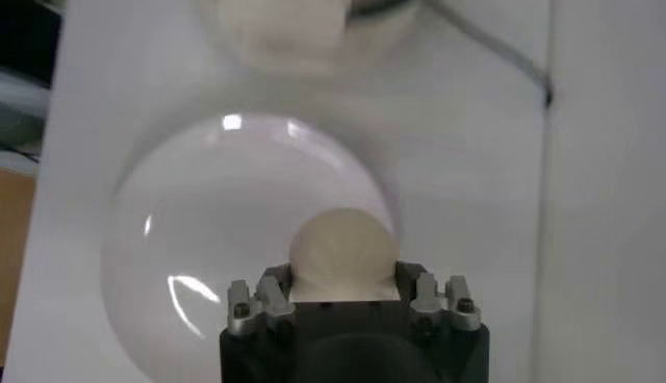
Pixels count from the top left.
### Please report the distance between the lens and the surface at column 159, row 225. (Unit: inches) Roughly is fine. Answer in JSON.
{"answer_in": 15}

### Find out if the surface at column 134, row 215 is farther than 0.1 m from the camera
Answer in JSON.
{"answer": true}

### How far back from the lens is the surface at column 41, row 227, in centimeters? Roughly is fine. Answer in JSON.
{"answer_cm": 37}

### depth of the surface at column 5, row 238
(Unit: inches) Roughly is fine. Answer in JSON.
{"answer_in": 40}

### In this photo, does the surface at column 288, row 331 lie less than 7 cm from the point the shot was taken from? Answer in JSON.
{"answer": false}

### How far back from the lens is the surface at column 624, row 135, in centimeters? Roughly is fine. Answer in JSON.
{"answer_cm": 35}

